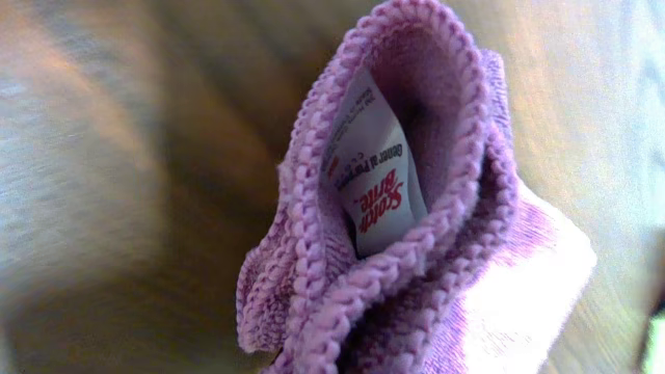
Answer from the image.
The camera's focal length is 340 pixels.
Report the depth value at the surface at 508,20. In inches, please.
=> 5.3in, roughly.
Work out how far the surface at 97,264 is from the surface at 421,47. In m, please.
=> About 0.079m apart.
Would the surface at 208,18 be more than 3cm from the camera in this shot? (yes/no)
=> Yes
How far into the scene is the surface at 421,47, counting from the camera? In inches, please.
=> The depth is 2.6in.
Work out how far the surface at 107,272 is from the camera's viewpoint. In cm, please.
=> Approximately 7.0cm.
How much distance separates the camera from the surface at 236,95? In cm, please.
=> Maybe 7.8cm.
